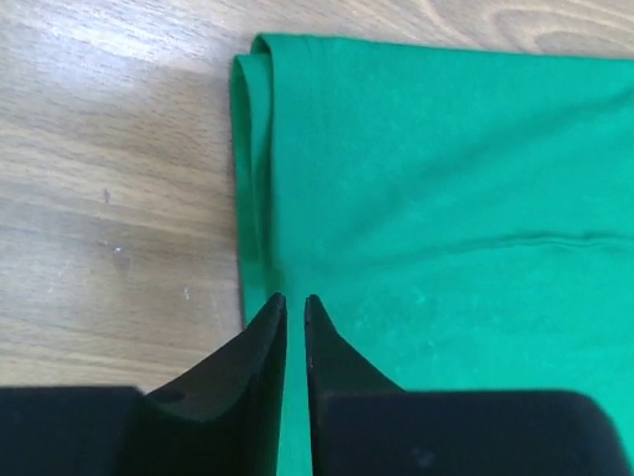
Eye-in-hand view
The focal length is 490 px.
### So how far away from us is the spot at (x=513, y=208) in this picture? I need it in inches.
The spot at (x=513, y=208) sits about 8.8 in away.

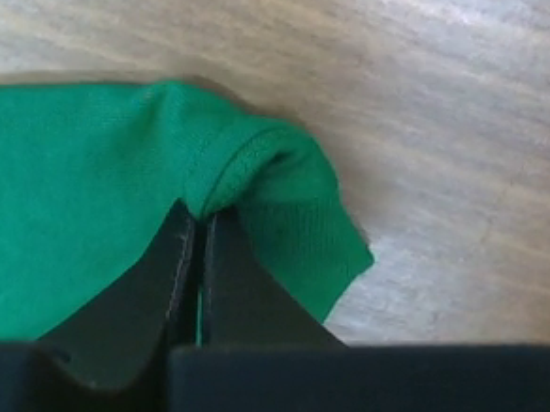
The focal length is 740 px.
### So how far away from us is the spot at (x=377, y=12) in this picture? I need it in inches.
The spot at (x=377, y=12) sits about 5.4 in away.

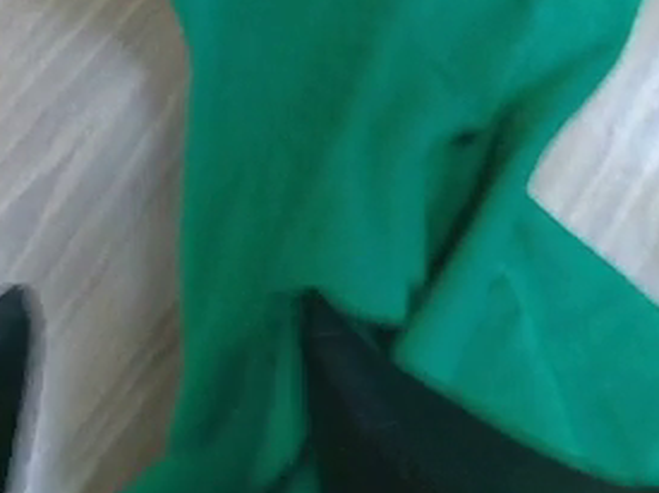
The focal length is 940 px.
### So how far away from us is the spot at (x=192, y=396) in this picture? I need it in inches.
The spot at (x=192, y=396) sits about 8.2 in away.

